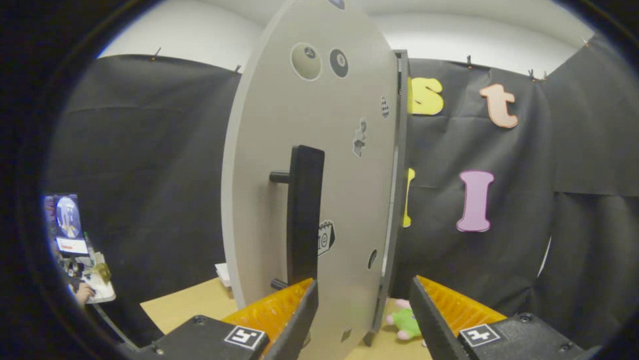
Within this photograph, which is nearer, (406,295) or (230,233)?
(230,233)

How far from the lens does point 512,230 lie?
62.7cm

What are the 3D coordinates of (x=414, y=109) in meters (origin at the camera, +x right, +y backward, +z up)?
(0.445, -0.910, 0.411)

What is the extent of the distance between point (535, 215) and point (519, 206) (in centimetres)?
11.8

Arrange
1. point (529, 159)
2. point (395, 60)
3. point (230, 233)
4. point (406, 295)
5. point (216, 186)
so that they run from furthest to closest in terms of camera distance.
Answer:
point (216, 186) → point (406, 295) → point (529, 159) → point (395, 60) → point (230, 233)

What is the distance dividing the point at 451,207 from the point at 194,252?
4.746 feet

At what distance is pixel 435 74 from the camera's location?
2.795 feet

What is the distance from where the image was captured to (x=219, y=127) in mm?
1207

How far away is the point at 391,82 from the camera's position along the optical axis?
0.401 metres

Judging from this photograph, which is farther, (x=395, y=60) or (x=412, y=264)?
(x=412, y=264)

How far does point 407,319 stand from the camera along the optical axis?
477mm

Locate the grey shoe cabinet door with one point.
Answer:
(347, 187)

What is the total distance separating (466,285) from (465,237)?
0.977ft

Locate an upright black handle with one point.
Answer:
(304,212)

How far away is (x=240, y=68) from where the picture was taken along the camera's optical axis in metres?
1.260

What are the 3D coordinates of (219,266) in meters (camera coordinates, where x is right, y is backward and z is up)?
(-0.478, -0.811, -0.424)

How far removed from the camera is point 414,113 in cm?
91.0

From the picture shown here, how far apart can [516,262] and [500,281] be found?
0.438 feet

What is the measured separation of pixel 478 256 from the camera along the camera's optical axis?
27.66 inches
